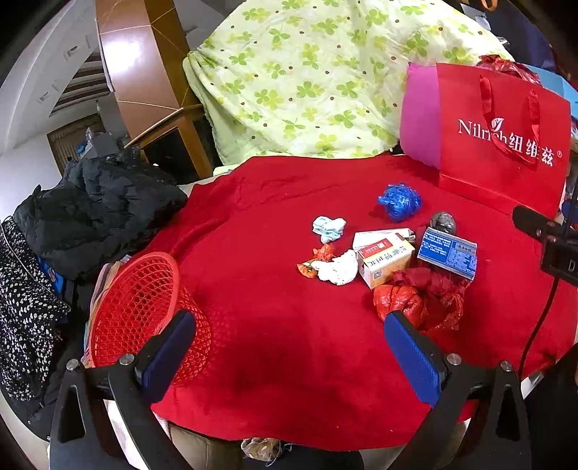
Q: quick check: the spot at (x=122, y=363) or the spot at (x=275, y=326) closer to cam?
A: spot at (x=122, y=363)
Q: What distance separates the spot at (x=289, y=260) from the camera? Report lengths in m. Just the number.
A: 0.442
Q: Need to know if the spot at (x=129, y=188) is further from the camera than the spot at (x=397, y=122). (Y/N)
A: N
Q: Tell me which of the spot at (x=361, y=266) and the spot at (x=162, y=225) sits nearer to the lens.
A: spot at (x=361, y=266)
